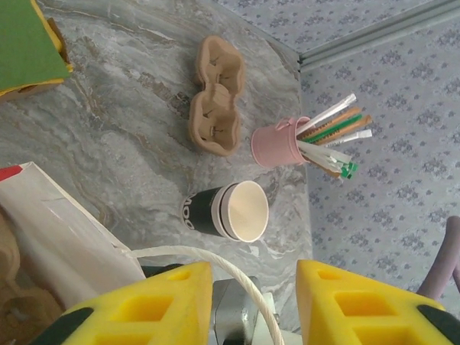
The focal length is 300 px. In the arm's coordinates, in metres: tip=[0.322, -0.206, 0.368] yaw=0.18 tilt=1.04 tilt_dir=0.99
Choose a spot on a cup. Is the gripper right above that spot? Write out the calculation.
Cup: pixel (238, 217)
Where the gripper would land: (18, 247)
Error right in the picture ≈ 0.290 m
Error up in the picture ≈ 0.041 m
Picture right, in the arm's axes = (cos(yaw), sin(yaw)) = (cos(0.18), sin(0.18)) = (0.984, 0.179)
Picture up, in the arm's axes = (-sin(yaw), cos(yaw)) = (-0.179, 0.984)
Move = error right × picture right + error up × picture up = 0.290 × (0.984, 0.179) + 0.041 × (-0.179, 0.984) = (0.278, 0.092) m
Target = tip + move = (0.322, -0.206) + (0.278, 0.092) = (0.600, -0.114) m
Length of the move = √(0.278² + 0.092²) = 0.293 m
Lined up (within 0.02 m)? 0.293 ≥ 0.02, so no
